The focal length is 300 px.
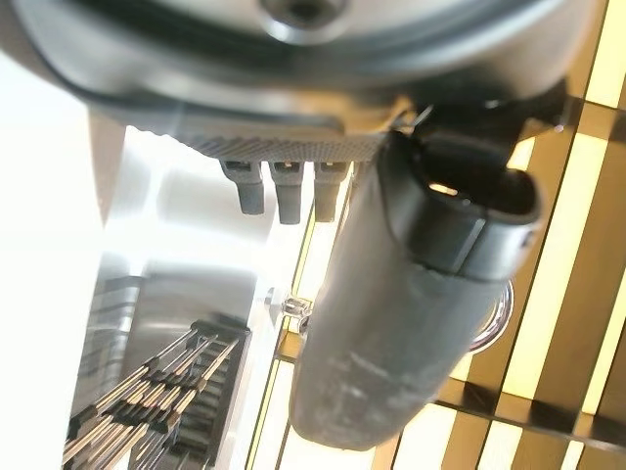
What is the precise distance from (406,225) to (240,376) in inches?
19.43

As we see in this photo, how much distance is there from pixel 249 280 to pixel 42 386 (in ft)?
1.27

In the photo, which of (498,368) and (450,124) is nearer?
(450,124)

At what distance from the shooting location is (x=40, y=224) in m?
0.07

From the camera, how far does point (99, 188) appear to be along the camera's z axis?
0.270 ft

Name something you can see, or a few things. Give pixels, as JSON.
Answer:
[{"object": "rack", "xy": [147, 410]}]

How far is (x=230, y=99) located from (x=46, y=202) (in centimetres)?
5.3

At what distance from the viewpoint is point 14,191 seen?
0.06 meters

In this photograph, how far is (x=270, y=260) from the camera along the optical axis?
0.47 meters

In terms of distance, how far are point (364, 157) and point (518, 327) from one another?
0.65m

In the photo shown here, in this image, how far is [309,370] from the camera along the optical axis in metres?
0.07

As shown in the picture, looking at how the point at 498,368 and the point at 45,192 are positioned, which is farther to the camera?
the point at 498,368

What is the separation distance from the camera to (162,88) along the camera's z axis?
0.05 m

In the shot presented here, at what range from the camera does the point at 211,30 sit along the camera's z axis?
4.2cm

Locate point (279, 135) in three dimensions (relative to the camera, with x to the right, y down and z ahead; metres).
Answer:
(-0.010, -0.024, 0.063)

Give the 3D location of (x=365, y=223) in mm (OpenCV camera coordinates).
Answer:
(7, -4, 51)

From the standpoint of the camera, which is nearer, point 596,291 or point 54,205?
point 54,205

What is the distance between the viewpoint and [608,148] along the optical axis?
65.3 centimetres
